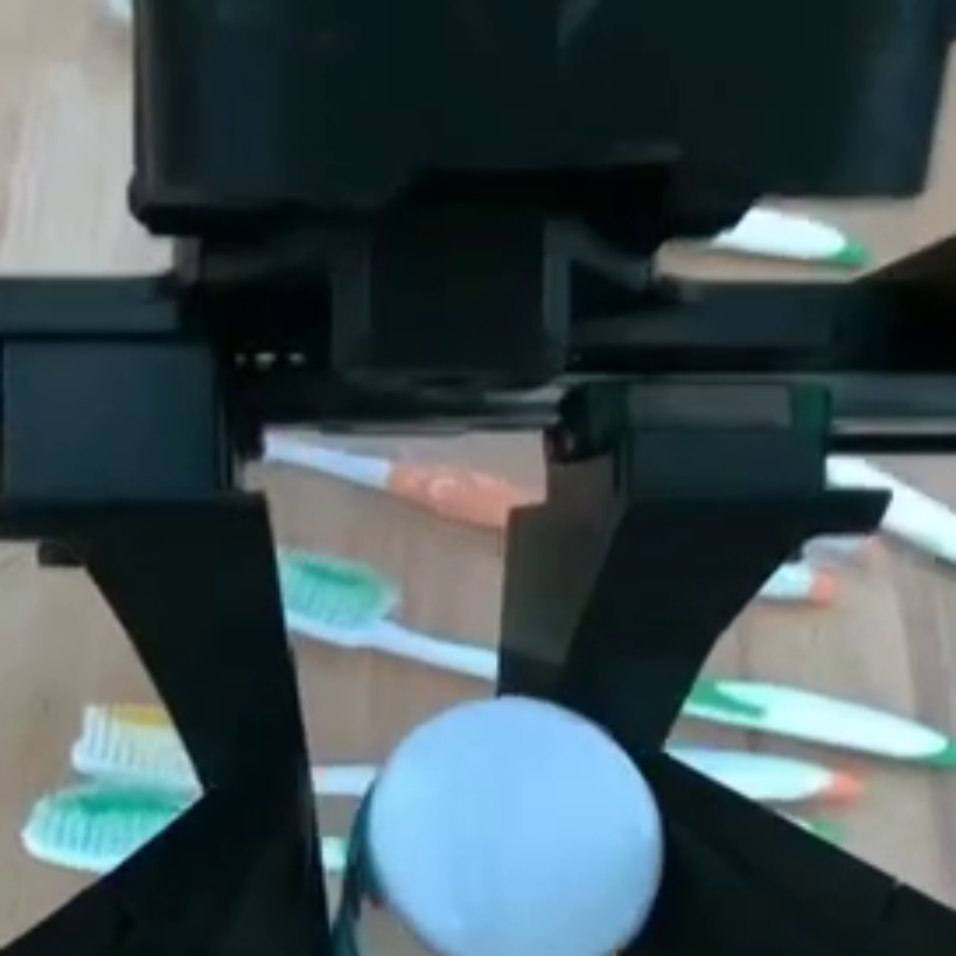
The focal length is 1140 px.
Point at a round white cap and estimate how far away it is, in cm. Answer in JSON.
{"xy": [516, 814], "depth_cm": 8.7}
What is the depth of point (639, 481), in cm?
11.1
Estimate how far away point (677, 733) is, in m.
0.27
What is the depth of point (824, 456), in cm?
11.3
